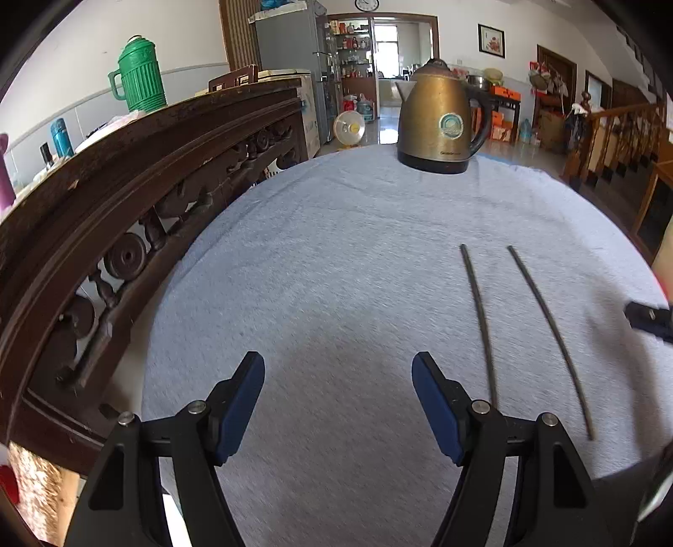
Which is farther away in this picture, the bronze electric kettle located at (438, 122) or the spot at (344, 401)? The bronze electric kettle located at (438, 122).
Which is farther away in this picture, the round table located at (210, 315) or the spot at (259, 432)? The round table located at (210, 315).
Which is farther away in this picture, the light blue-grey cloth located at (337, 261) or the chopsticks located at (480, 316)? The light blue-grey cloth.
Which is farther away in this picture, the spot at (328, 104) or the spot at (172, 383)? The spot at (328, 104).
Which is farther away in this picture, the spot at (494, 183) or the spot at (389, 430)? The spot at (494, 183).
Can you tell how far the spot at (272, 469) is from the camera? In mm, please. Approximately 143 millimetres.
